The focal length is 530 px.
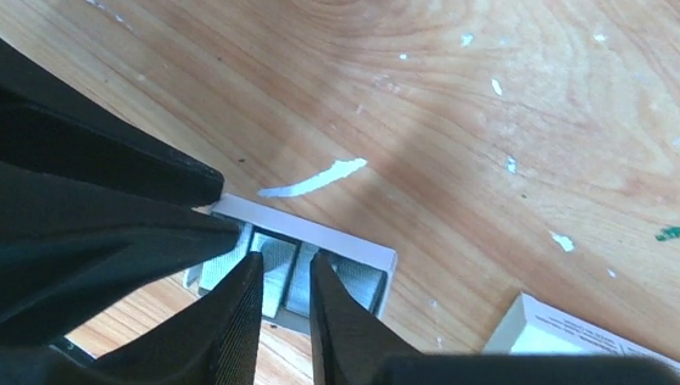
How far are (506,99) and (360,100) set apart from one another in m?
0.04

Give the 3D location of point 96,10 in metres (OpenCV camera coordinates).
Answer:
(-0.071, -0.053, 0.148)

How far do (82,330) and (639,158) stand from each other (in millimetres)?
188

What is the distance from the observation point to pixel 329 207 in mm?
155

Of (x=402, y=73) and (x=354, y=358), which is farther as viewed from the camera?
(x=402, y=73)

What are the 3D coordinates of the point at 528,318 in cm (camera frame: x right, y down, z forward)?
(4.9, 3.3, 14.1)

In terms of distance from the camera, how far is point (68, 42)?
0.500 ft

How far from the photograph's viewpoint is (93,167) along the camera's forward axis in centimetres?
11.6

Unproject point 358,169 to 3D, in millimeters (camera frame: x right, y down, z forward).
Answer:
(5, -6, 150)

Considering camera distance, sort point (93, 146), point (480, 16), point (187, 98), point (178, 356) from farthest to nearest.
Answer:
1. point (187, 98)
2. point (480, 16)
3. point (93, 146)
4. point (178, 356)

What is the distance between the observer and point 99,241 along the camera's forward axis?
0.10 meters

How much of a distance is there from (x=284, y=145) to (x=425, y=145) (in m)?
0.04

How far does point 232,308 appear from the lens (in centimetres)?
9.9

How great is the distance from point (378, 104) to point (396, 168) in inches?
0.74

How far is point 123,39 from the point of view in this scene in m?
0.15

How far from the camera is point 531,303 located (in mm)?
148

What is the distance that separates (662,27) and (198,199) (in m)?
0.12

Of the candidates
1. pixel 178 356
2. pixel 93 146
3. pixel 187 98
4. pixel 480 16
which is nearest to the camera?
pixel 178 356

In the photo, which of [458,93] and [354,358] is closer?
[354,358]

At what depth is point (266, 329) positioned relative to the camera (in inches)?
6.82

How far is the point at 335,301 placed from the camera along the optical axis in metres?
0.10

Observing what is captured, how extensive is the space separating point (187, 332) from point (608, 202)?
4.41 inches

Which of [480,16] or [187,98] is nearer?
[480,16]
